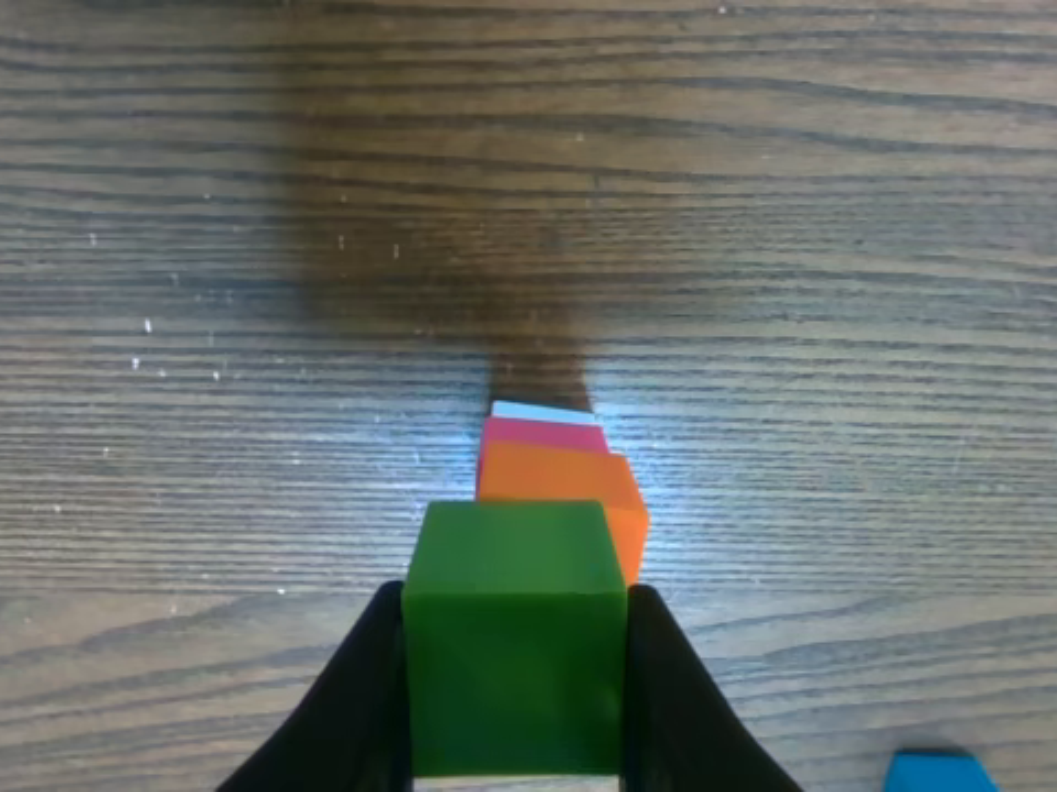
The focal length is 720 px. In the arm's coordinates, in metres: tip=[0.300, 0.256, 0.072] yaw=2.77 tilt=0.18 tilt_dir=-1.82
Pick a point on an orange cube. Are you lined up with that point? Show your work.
Orange cube: pixel (527, 471)
Where the gripper would land: (514, 624)
Offset right in the image ≈ 0.001 m
Offset up in the image ≈ 0.007 m
Image right, in the arm's axes = (cos(yaw), sin(yaw)) = (cos(2.77), sin(2.77)) = (-0.932, 0.363)
Image up, in the arm's axes = (-sin(yaw), cos(yaw)) = (-0.363, -0.932)
Move = offset right × image right + offset up × image up = 0.001 × (-0.932, 0.363) + 0.007 × (-0.363, -0.932) = (-0.003, -0.006) m
Goal = tip + move = (0.300, 0.256) + (-0.003, -0.006) = (0.297, 0.250) m
Length of the move = √((-0.003)² + (-0.006)²) = 0.007 m
Lined up (within 0.02 m)? 0.007 < 0.02, so yes
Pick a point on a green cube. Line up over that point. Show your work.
Green cube: pixel (518, 590)
Where the gripper would land: (514, 624)
Offset right in the image ≈ 0.001 m
Offset up in the image ≈ 0.012 m
Image right, in the arm's axes = (cos(yaw), sin(yaw)) = (cos(2.77), sin(2.77)) = (-0.932, 0.363)
Image up, in the arm's axes = (-sin(yaw), cos(yaw)) = (-0.363, -0.932)
Move = offset right × image right + offset up × image up = 0.001 × (-0.932, 0.363) + 0.012 × (-0.363, -0.932) = (-0.005, -0.011) m
Goal = tip + move = (0.300, 0.256) + (-0.005, -0.011) = (0.295, 0.245) m
Length of the move = √((-0.005)² + (-0.011)²) = 0.012 m
Lined up before moving (within 0.02 m)? 0.012 < 0.02, so yes
